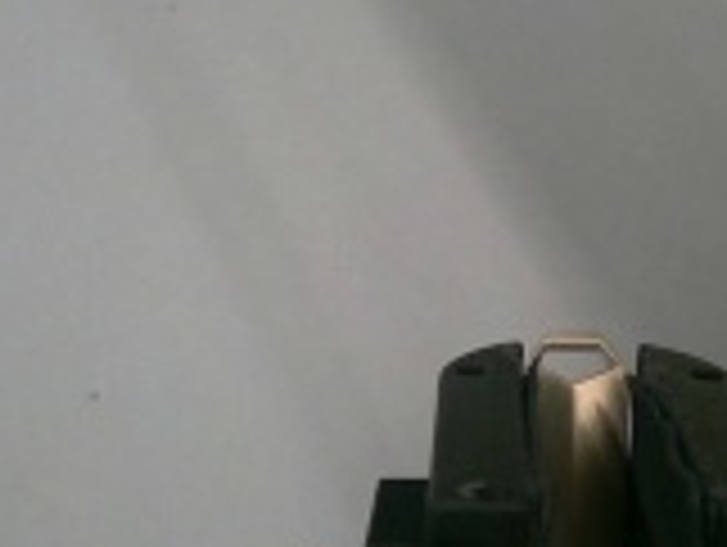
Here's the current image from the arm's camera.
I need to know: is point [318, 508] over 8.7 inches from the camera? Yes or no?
No.

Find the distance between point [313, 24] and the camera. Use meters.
Maybe 0.181 meters.

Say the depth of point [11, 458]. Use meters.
Close to 0.154 meters.

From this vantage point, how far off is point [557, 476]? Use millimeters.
I'd estimate 89 millimeters.

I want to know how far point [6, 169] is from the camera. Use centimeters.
About 17.7 centimeters from the camera.

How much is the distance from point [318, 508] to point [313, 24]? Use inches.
Looks like 3.4 inches.

